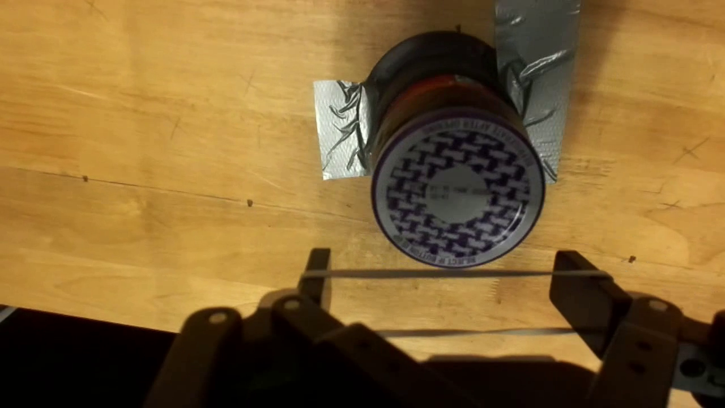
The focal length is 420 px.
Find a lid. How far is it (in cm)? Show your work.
Position in the image: (459, 174)
Edges: (372, 187), (544, 187)
Size in the image = 544 − 372 = 172 px
True size ≈ 6.2 cm
Depth = focal length × true size ÷ size in the image = 420 × 6.2 ÷ 172 = 15.1 cm
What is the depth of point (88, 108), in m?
0.30
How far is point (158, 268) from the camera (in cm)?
35.8
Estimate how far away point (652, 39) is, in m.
0.25
